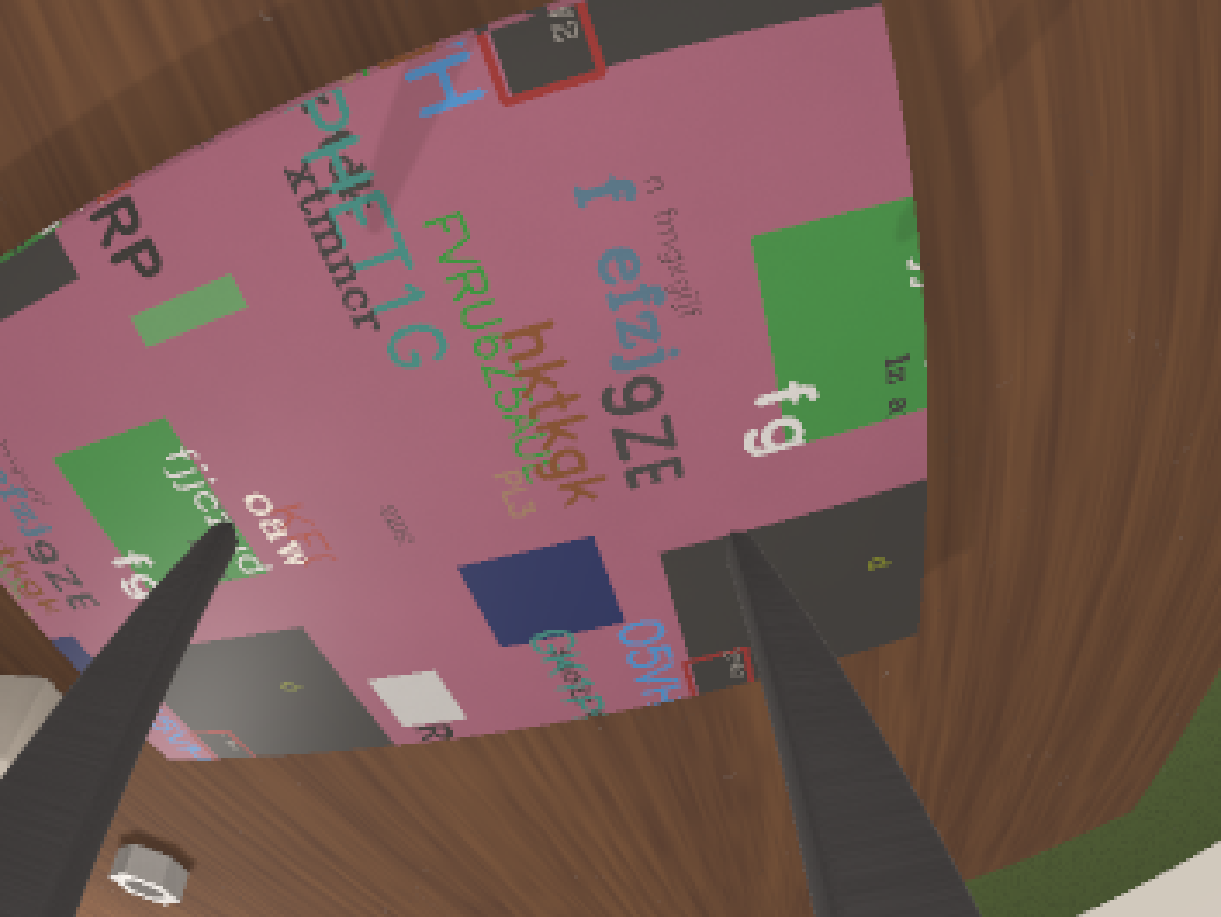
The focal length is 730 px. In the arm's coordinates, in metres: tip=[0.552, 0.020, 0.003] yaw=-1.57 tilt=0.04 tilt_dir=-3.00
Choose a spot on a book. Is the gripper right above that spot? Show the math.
Book: at (468, 371)
Spot straight below the gripper: (484, 449)
Error right in the image ~ -0.002 m
Error up in the image ~ 0.015 m
Image right, in the arm's axes = (cos(yaw), sin(yaw)) = (cos(-1.57), sin(-1.57)) = (0.001, -1.000)
Image up, in the arm's axes = (-sin(yaw), cos(yaw)) = (1.000, 0.001)
Move = error right * image right + error up * image up = -0.002 * (0.001, -1.000) + 0.015 * (1.000, 0.001) = (0.015, 0.002) m
Goal = tip + move = (0.552, 0.020) + (0.015, 0.002) = (0.567, 0.022) m
Distance to move = sqrt(0.015**2 + 0.002**2) = 0.015 m
Lined up (within 0.02 m)? 0.015 < 0.02, so yes
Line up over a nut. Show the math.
Nut: at (150, 870)
Spot straight below the gripper: (484, 449)
Error right in the image ~ -0.167 m
Error up in the image ~ -0.242 m
Image right, in the arm's axes = (cos(yaw), sin(yaw)) = (cos(-1.57), sin(-1.57)) = (0.001, -1.000)
Image up, in the arm's axes = (-sin(yaw), cos(yaw)) = (1.000, 0.001)
Move = error right * image right + error up * image up = -0.167 * (0.001, -1.000) + (-0.242) * (1.000, 0.001) = (-0.242, 0.167) m
Goal = tip + move = (0.552, 0.020) + (-0.242, 0.167) = (0.310, 0.187) m
Distance to move = sqrt((-0.242)**2 + 0.167**2) = 0.294 m
Lined up before moving (within 0.02 m)? 0.294 >= 0.02, so no
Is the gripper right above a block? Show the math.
Block: at (1, 724)
Spot straight below the gripper: (484, 449)
Error right in the image ~ -0.161 m
Error up in the image ~ -0.104 m
Image right, in the arm's axes = (cos(yaw), sin(yaw)) = (cos(-1.57), sin(-1.57)) = (0.001, -1.000)
Image up, in the arm's axes = (-sin(yaw), cos(yaw)) = (1.000, 0.001)
Move = error right * image right + error up * image up = -0.161 * (0.001, -1.000) + (-0.104) * (1.000, 0.001) = (-0.104, 0.161) m
Goal = tip + move = (0.552, 0.020) + (-0.104, 0.161) = (0.448, 0.181) m
Distance to move = sqrt((-0.104)**2 + 0.161**2) = 0.192 m
Lined up (within 0.02 m)? 0.192 >= 0.02, so no
